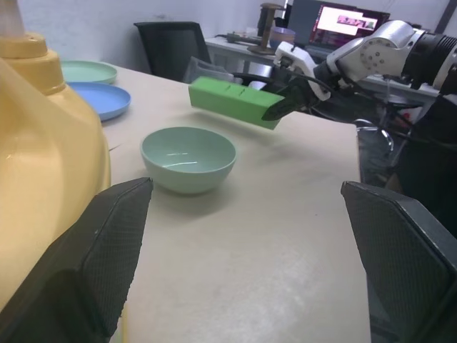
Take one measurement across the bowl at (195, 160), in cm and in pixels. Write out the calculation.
Real size ≈ 12.8 cm
Opposite edges: (143, 160), (234, 160)
Size in pixels = 234 - 143 = 91 px
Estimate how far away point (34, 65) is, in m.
0.136
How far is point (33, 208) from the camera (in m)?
0.084
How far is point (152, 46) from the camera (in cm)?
92.6
